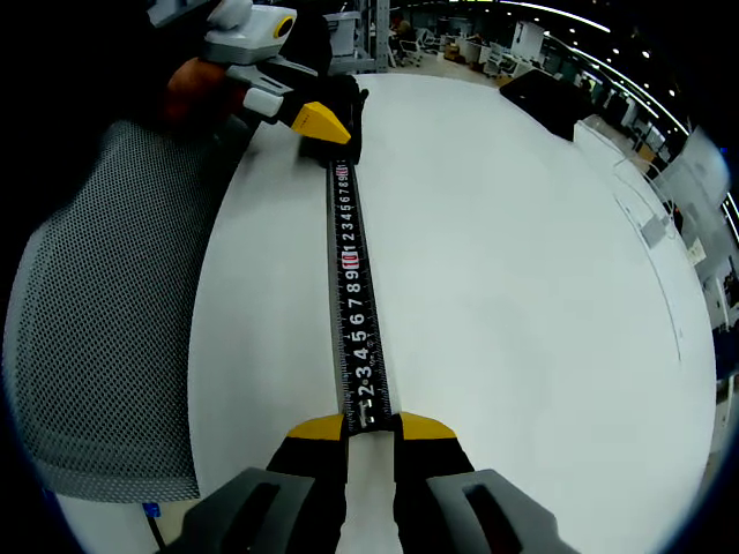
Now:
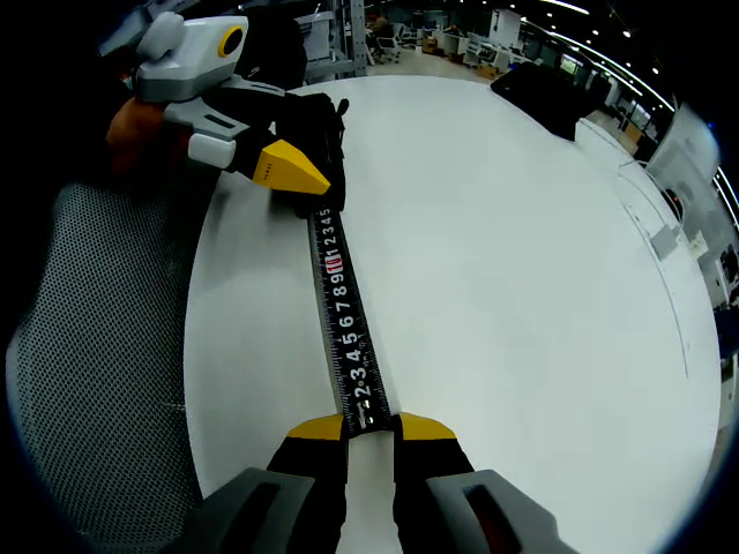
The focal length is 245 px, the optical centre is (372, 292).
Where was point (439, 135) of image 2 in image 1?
[445, 123]
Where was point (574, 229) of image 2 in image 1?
[562, 206]
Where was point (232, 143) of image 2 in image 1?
[281, 98]
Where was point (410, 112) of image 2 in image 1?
[423, 105]
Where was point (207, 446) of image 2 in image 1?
[201, 346]
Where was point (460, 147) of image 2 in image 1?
[462, 133]
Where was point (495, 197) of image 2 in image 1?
[489, 171]
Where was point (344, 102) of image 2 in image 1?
[365, 91]
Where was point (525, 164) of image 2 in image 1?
[521, 153]
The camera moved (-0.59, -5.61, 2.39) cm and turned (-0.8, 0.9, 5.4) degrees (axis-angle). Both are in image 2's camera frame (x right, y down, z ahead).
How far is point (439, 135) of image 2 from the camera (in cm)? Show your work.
Same point in image 1: (445, 123)
Lens distortion: too large to triangulate
Depth ≈ 24.1 cm
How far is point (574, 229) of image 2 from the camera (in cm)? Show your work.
Same point in image 1: (562, 206)
Lens distortion: too large to triangulate
Depth ≈ 18.4 cm
